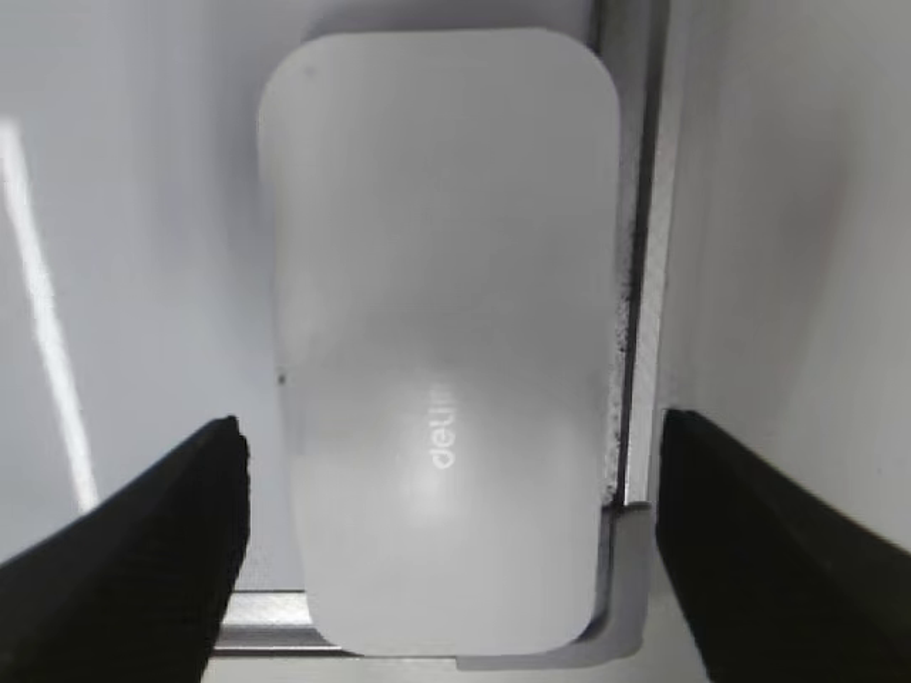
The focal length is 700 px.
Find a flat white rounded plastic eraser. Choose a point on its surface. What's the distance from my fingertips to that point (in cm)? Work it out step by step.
Where the fingertips would meet: pixel (451, 462), depth ≈ 12.1 cm
Flat white rounded plastic eraser: pixel (441, 343), depth ≈ 13.3 cm
Ahead = object depth - fingertip depth = 13.3 - 12.1 = 1.2 cm
Right of the fingertips ≈ -0.2 cm
Down from the fingertips ≈ -2.0 cm
Straight-line distance = √(ahead² + right² + down²) = √(1.2² + (-0.2)² + (-2.0)²) = 2.3 cm
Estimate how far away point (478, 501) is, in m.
0.143
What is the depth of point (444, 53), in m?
0.119
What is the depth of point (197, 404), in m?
0.170
